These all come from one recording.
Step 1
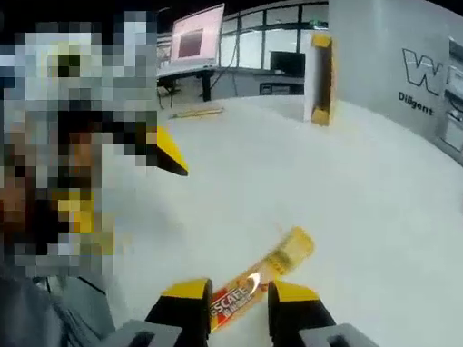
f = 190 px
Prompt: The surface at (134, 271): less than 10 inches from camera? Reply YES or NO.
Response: YES

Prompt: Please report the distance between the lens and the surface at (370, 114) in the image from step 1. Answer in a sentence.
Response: The range from the camera to the surface at (370, 114) in the image from step 1 is 27.2 inches.

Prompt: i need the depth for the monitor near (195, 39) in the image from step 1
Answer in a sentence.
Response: The monitor near (195, 39) in the image from step 1 has a depth from the camera of 24.6 inches.

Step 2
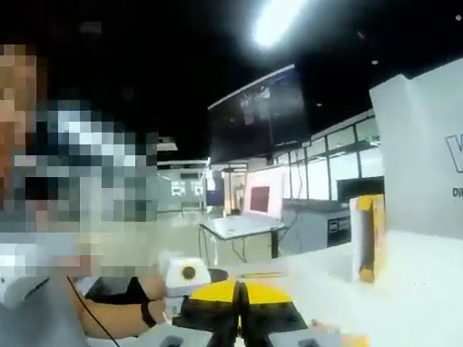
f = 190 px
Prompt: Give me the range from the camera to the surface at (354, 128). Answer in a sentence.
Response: The distance from the camera to the surface at (354, 128) is 127.2 inches.

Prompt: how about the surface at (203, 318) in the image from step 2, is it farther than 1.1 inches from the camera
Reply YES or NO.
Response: YES

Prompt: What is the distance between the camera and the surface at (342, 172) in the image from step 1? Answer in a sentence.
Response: The z-distance from the camera to the surface at (342, 172) in the image from step 1 is 10.2 inches.

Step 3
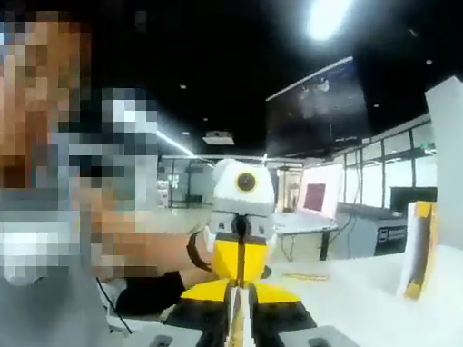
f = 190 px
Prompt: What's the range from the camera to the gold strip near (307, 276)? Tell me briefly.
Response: The depth of the gold strip near (307, 276) is 18.6 inches.

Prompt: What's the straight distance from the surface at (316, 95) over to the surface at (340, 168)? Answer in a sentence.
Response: The surface at (340, 168) lies at a distance from the surface at (316, 95) of about 12.8 inches.

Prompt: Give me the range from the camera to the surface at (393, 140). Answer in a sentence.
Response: The surface at (393, 140) has a depth from the camera of 113.4 inches.

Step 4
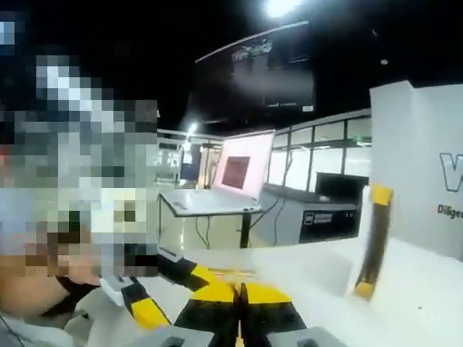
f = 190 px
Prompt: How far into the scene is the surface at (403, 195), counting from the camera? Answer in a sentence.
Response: The surface at (403, 195) appears at a camera distance of 68.5 inches.

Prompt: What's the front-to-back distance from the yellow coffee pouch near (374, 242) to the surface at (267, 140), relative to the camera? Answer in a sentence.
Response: In this image, the surface at (267, 140) is behind the yellow coffee pouch near (374, 242) by roughly 12.8 inches.

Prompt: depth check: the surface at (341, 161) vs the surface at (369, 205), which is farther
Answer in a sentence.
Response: When the surface at (341, 161) and the surface at (369, 205) are compared by camera distance, the farther is the surface at (341, 161).

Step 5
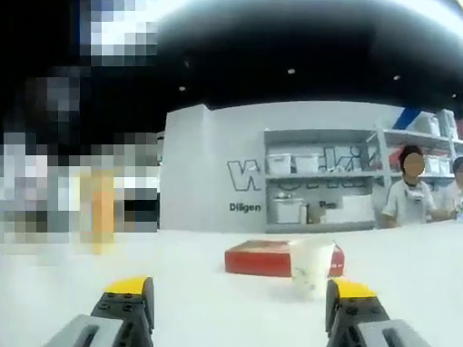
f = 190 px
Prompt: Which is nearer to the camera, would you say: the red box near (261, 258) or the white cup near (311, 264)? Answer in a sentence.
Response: Of the red box near (261, 258) and the white cup near (311, 264), the lower depth value goes to the white cup.

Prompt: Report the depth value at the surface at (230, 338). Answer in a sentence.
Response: Along the camera's viewing axis, the surface at (230, 338) is 5.2 inches out.

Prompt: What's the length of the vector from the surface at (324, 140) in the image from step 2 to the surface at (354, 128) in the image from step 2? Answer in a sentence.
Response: A string stretched from the surface at (324, 140) in the image from step 2 to the surface at (354, 128) in the image from step 2 would measure 37.7 inches.

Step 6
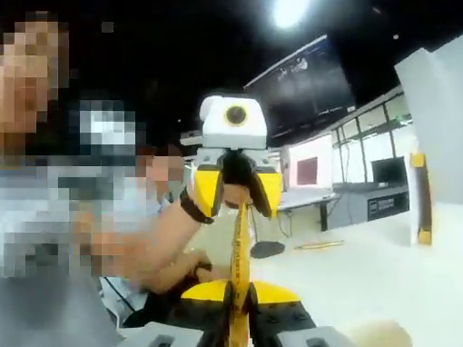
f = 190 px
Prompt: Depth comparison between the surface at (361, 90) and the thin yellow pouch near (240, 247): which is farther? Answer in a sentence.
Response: In this photo, of the surface at (361, 90) and the thin yellow pouch near (240, 247), the more distant one is the surface at (361, 90).

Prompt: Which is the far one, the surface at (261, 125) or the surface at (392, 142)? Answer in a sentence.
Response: Checking the surface at (261, 125) against the surface at (392, 142), the farther from the camera turns out to be the surface at (392, 142).

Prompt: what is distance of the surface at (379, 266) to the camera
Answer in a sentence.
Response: The estimated depth of the surface at (379, 266) from the camera is 11.0 inches.

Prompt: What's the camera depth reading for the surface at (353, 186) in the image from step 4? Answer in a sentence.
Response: The surface at (353, 186) in the image from step 4 appears at a camera distance of 107.7 inches.

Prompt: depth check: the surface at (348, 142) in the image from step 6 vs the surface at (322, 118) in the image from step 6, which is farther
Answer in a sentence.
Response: Of the surface at (348, 142) in the image from step 6 and the surface at (322, 118) in the image from step 6, the more remote from the camera is the surface at (348, 142) in the image from step 6.

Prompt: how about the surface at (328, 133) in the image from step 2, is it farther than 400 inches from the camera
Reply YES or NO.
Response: NO

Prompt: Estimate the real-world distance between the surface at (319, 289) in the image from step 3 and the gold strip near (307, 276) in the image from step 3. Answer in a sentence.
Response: The distance of the surface at (319, 289) in the image from step 3 from the gold strip near (307, 276) in the image from step 3 is about 3.3 inches.

